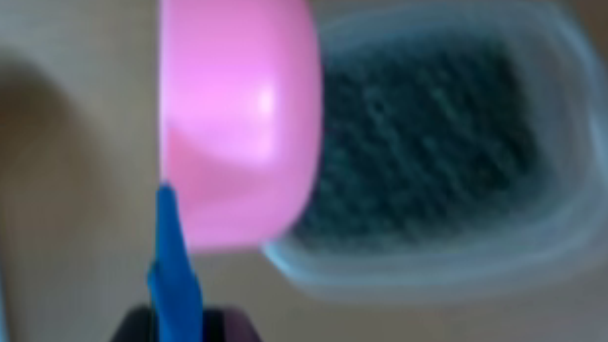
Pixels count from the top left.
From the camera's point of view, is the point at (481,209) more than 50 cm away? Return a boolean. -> false
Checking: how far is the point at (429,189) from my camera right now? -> 34.4 cm
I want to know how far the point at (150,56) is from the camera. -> 36.0 cm
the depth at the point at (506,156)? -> 33.9 cm
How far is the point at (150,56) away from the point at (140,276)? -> 13.0 cm
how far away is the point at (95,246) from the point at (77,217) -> 2.1 cm
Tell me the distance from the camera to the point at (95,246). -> 37.3 cm
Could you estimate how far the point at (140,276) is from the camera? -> 37.4 cm
